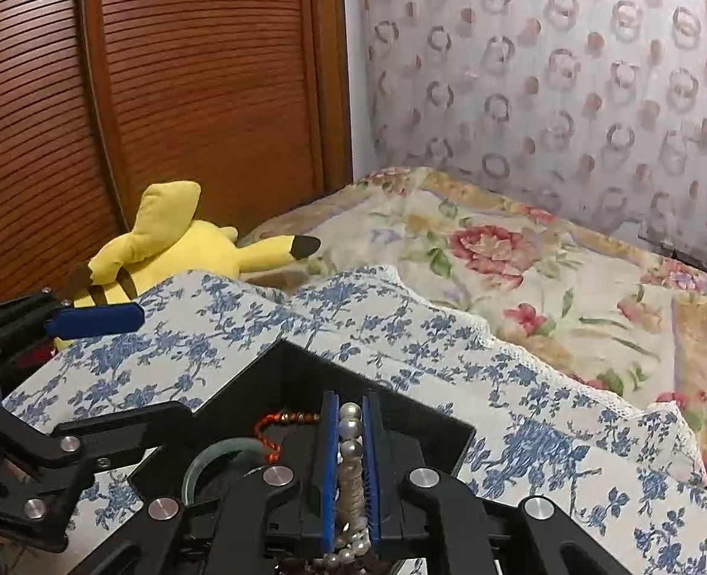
Prompt: How far is it from the spot at (78, 122) over to the spot at (455, 461)?
(1) 91 cm
(2) 58 cm
Response: (1)

Prompt: which one closer to camera, the spot at (250, 434) or the spot at (198, 39)?
(1) the spot at (250, 434)
(2) the spot at (198, 39)
Response: (1)

Prompt: closer to camera: the spot at (293, 199) or the spot at (455, 461)?
(1) the spot at (293, 199)
(2) the spot at (455, 461)
Response: (2)

Prompt: Does the spot at (605, 139) lie farther from the camera than the spot at (436, 344)?
(1) Yes
(2) No
Response: (1)

Prompt: How distant is the spot at (436, 344) from the spot at (198, 39)?
(1) 91 cm
(2) 53 cm
(3) 158 cm
Response: (1)

